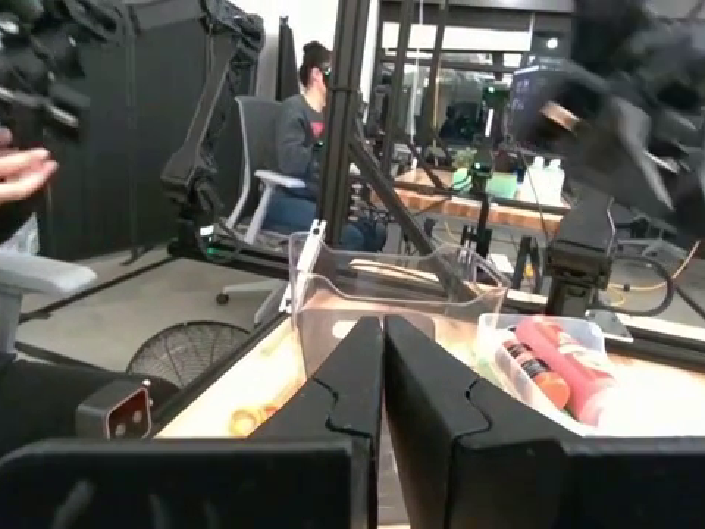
When you look at this picture and think about how far things are from the camera, which would you say is nearer, the spot at (x=182, y=50) or the spot at (x=554, y=382)?
=> the spot at (x=554, y=382)
In this picture, how far from the camera is the spot at (x=201, y=279) in m?
=> 2.92m
Compare the depth of the spot at (x=212, y=152) and the spot at (x=511, y=199). Which is farther?
=> the spot at (x=511, y=199)
Do you think the spot at (x=84, y=309) or the spot at (x=185, y=174) is closer to the camera?
=> the spot at (x=185, y=174)
